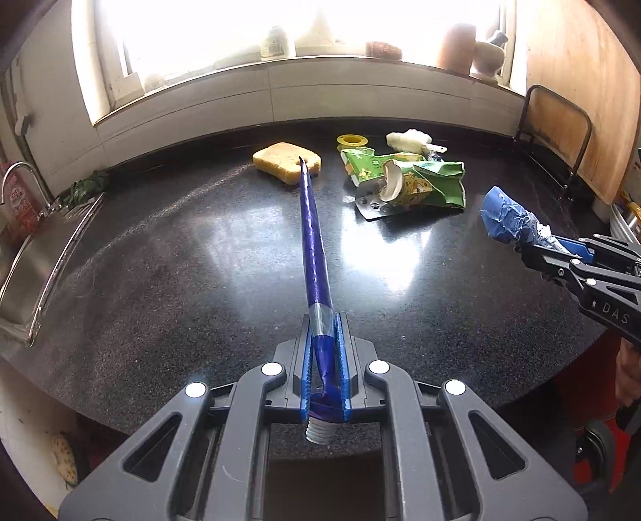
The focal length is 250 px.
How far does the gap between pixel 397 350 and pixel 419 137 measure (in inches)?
12.85

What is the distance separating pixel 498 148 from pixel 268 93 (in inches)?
23.14

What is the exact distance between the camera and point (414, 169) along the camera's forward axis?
26.9 centimetres

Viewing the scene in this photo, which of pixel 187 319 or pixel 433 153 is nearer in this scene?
pixel 187 319

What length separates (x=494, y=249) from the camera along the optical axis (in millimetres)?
260

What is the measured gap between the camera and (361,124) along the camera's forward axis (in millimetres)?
452

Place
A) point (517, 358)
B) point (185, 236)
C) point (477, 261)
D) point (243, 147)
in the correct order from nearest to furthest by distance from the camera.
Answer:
point (517, 358)
point (477, 261)
point (185, 236)
point (243, 147)

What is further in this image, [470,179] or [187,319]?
[470,179]

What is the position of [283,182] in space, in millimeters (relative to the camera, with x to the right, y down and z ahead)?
(-57, -117, 354)

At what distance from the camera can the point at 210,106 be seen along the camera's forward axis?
15.42 inches

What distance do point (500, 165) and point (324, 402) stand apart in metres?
0.58

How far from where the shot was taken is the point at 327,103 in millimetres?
425

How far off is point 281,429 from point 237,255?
7.26 inches

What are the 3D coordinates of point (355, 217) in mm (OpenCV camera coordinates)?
(42, -53, 299)

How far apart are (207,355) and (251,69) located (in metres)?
0.47

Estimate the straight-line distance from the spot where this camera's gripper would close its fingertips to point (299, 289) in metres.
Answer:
0.11

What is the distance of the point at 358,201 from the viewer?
317mm

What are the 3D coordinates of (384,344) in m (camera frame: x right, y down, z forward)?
(0.053, 0.071, 0.195)

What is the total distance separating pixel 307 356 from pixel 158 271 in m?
0.25

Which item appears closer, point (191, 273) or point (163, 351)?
point (163, 351)

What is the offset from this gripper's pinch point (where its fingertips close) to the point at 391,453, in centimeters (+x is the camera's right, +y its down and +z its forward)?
(1.8, 1.4, -8.4)

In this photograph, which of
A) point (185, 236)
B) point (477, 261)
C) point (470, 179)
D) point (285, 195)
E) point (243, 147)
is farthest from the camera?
point (243, 147)

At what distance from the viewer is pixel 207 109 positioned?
39.4cm

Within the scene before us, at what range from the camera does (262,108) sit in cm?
41.7

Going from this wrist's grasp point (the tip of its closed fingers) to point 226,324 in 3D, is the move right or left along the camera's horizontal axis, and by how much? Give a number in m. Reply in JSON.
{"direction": "left", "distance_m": 0.088}

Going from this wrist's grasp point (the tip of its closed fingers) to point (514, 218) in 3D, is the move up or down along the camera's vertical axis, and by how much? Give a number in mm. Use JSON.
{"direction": "up", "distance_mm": 64}

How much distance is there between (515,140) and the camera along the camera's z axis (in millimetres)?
449
